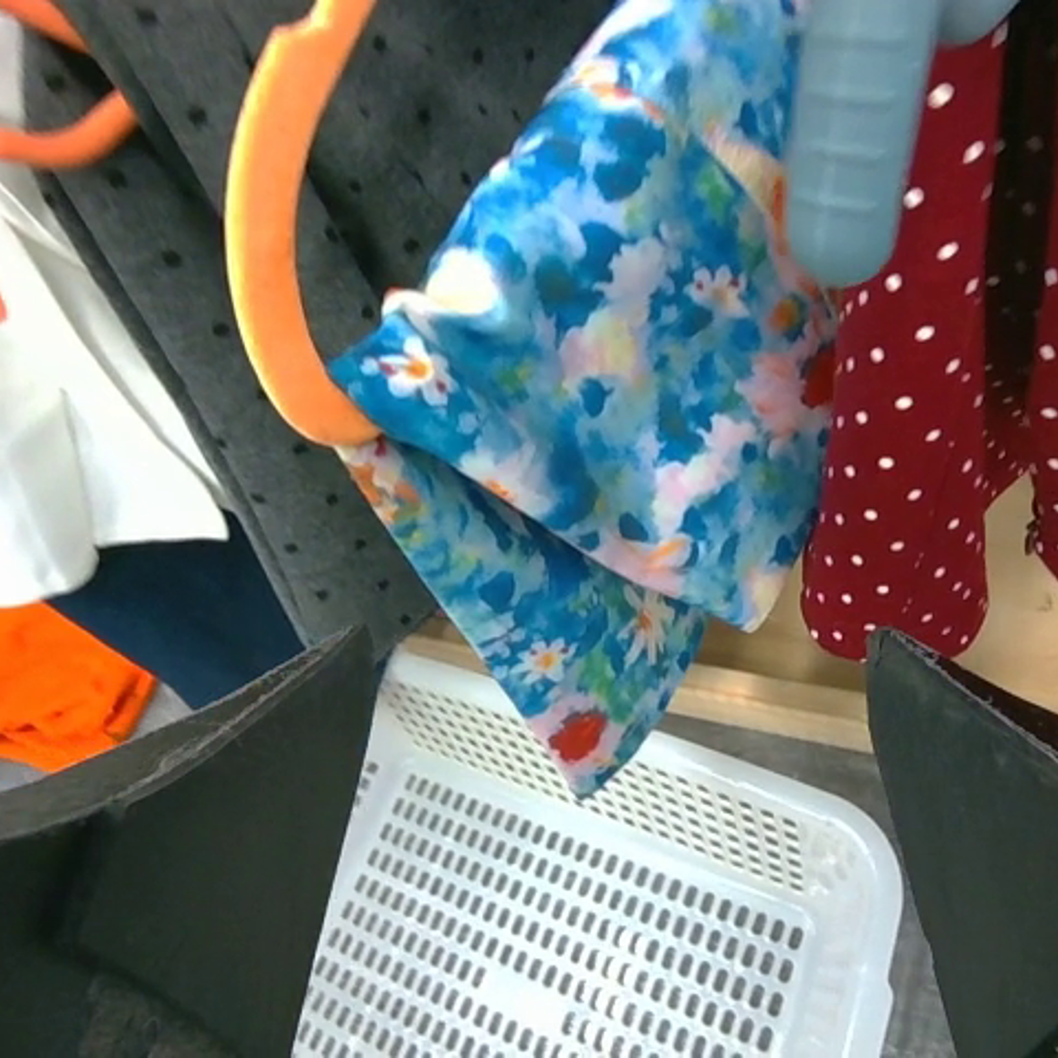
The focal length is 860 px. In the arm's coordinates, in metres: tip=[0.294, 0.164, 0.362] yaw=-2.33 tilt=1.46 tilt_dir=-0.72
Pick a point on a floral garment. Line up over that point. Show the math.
Floral garment: at (596, 391)
Going straight down, the gripper lands at: (825, 937)
Gap right in the picture ≈ -0.013 m
Gap up in the picture ≈ 0.085 m
Picture right, in the arm's axes = (cos(yaw), sin(yaw)) = (cos(-2.33), sin(-2.33)) = (-0.688, -0.725)
Picture up, in the arm's axes = (-sin(yaw), cos(yaw)) = (0.725, -0.688)
Move = gap right · picture right + gap up · picture up = -0.013 · (-0.688, -0.725) + 0.085 · (0.725, -0.688) = (0.071, -0.049) m
Goal = tip + move = (0.294, 0.164) + (0.071, -0.049) = (0.365, 0.115) m
Length of the move = √(0.071² + (-0.049)²) = 0.086 m
Lined up before the move (within 0.02 m)? 0.086 ≥ 0.02, so no
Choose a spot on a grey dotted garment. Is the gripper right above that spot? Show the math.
Grey dotted garment: at (444, 82)
Going straight down, the gripper lands at: (825, 937)
Gap right in the picture ≈ -0.048 m
Gap up in the picture ≈ 0.182 m
Picture right, in the arm's axes = (cos(yaw), sin(yaw)) = (cos(-2.33), sin(-2.33)) = (-0.688, -0.725)
Picture up, in the arm's axes = (-sin(yaw), cos(yaw)) = (0.725, -0.688)
Move = gap right · picture right + gap up · picture up = -0.048 · (-0.688, -0.725) + 0.182 · (0.725, -0.688) = (0.165, -0.090) m
Goal = tip + move = (0.294, 0.164) + (0.165, -0.090) = (0.459, 0.074) m
Length of the move = √(0.165² + (-0.090)²) = 0.188 m
Lined up (within 0.02 m)? 0.188 ≥ 0.02, so no
